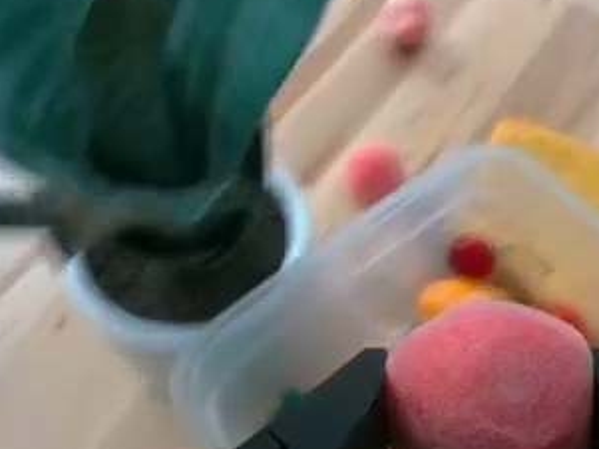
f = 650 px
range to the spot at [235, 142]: 20.6 cm
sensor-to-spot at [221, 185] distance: 21.4 cm
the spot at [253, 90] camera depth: 19.7 cm
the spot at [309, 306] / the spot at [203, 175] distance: 7.4 cm
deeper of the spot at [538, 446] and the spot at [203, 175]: the spot at [203, 175]
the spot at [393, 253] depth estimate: 29.3 cm
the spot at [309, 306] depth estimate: 26.2 cm
